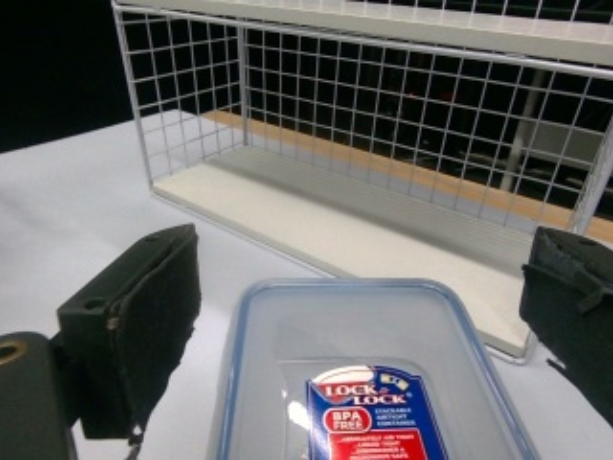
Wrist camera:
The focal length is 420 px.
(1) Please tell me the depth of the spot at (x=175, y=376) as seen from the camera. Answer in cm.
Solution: 26.3 cm
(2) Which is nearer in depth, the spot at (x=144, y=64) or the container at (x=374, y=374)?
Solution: The container at (x=374, y=374)
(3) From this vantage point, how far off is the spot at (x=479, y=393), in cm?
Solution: 18.1 cm
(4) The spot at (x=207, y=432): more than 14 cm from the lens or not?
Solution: Yes
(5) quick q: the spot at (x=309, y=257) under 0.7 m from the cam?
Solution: Yes
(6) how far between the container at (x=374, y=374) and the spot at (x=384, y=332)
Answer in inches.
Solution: 1.1 in
